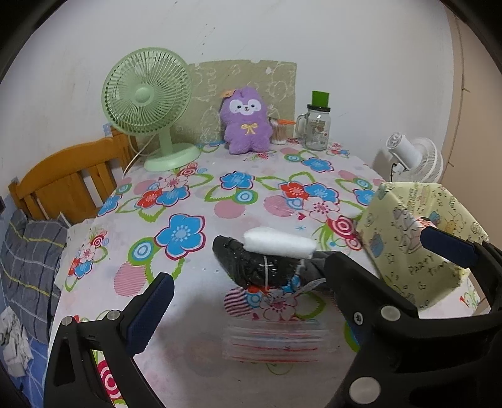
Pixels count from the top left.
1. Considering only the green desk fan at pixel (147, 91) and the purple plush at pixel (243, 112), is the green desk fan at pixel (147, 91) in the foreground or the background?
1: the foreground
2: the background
1
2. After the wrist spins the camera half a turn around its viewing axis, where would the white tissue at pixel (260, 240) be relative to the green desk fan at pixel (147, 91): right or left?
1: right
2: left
2
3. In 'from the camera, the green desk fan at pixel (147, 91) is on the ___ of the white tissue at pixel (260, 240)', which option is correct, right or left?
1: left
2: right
1
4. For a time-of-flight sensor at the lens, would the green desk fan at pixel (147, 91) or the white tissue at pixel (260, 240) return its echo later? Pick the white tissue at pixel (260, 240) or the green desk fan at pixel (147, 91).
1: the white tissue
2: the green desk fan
2
